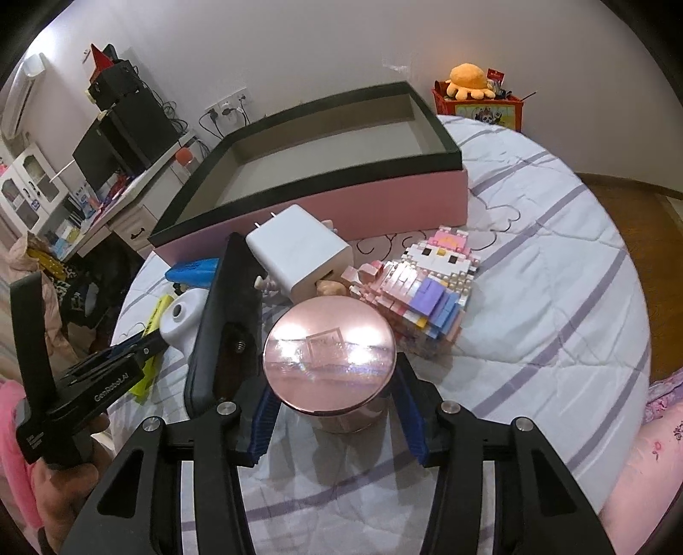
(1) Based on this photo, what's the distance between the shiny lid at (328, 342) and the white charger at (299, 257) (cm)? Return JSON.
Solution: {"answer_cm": 5.2}
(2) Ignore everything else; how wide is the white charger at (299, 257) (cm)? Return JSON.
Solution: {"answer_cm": 4.1}
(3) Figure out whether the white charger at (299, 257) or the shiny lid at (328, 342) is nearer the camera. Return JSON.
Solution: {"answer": "shiny lid"}
